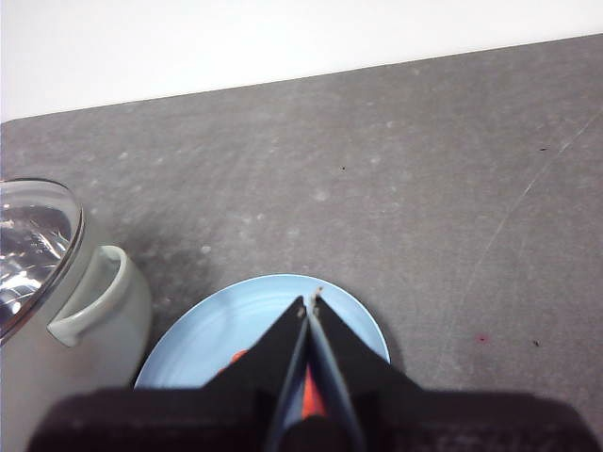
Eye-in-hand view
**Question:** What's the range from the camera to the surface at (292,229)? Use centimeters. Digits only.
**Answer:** 46.5

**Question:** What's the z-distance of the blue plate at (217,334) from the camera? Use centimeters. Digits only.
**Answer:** 37.7

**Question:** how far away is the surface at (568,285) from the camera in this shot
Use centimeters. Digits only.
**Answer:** 34.3

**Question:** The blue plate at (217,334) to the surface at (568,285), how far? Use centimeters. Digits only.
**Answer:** 29.6

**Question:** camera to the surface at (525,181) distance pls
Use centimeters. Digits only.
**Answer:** 44.1

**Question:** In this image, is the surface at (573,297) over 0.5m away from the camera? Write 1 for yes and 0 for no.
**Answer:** 0

